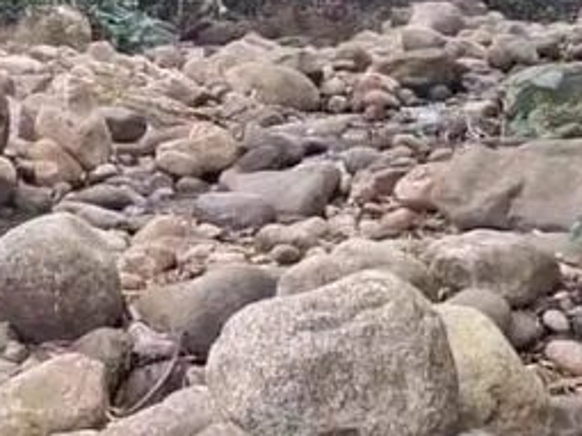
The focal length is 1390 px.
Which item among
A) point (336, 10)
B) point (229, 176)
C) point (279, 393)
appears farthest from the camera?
point (336, 10)

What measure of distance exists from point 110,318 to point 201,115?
2.76 m

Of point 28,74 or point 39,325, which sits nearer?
point 39,325

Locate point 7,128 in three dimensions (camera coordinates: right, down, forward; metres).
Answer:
(-0.90, -0.28, 4.34)

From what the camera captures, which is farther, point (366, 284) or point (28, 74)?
point (28, 74)

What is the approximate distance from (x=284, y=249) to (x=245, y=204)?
19.8 inches

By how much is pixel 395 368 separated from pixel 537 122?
2.80 m

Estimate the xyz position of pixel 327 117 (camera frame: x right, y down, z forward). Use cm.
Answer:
(14, -38, 532)

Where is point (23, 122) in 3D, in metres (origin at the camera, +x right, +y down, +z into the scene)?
(-0.92, -0.33, 4.71)

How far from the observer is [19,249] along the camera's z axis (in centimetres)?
271

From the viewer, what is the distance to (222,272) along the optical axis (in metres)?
2.69

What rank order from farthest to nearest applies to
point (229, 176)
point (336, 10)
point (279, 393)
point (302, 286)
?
point (336, 10) > point (229, 176) > point (302, 286) > point (279, 393)

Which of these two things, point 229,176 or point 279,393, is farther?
point 229,176

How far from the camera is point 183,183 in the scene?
4339 millimetres

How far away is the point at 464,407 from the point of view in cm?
204

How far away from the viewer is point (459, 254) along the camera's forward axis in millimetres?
2769

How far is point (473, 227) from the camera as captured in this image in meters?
3.45

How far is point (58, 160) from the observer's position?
4312 mm

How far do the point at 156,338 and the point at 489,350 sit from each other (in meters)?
0.70

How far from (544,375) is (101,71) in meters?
3.87

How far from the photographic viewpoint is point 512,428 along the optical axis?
6.76ft

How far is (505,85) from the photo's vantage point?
548cm

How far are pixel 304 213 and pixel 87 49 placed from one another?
11.3 feet
